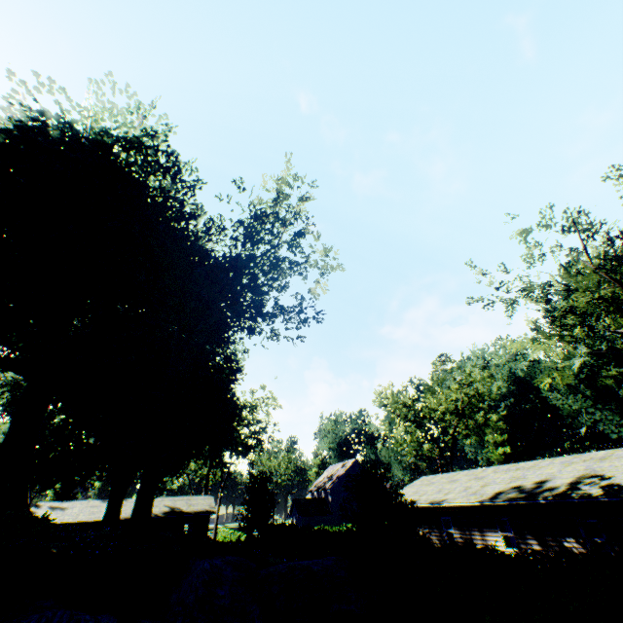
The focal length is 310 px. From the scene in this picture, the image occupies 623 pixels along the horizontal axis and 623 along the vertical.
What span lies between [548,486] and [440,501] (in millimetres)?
7481

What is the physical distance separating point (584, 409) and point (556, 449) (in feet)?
58.0

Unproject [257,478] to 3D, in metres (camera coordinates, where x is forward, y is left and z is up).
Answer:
(34.22, 5.93, -18.34)

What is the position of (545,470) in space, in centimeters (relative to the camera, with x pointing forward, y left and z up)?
(1977, -1486, -1010)

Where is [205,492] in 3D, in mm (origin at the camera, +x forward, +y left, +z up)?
(52562, 17822, -30470)

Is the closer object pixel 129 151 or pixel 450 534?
pixel 129 151

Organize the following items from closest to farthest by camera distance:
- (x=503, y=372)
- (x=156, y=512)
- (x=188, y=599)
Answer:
1. (x=188, y=599)
2. (x=156, y=512)
3. (x=503, y=372)

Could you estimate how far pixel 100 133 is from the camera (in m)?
17.8

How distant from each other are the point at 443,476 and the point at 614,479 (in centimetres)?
1627

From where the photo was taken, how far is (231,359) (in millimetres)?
35500

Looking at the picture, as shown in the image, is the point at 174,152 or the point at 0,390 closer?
the point at 174,152

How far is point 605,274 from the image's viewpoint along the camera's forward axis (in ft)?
75.1

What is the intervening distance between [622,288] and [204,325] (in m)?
30.2

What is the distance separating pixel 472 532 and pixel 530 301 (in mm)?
18523

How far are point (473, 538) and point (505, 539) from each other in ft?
7.94

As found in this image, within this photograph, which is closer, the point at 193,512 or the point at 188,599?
the point at 188,599

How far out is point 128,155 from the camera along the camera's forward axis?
20938 mm

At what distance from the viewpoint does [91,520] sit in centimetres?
3594

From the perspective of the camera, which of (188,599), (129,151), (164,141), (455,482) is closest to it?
(188,599)

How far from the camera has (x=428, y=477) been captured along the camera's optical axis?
103 ft

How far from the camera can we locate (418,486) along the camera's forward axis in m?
29.5

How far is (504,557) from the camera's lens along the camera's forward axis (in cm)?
987

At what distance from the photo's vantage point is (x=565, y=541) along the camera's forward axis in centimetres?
1590
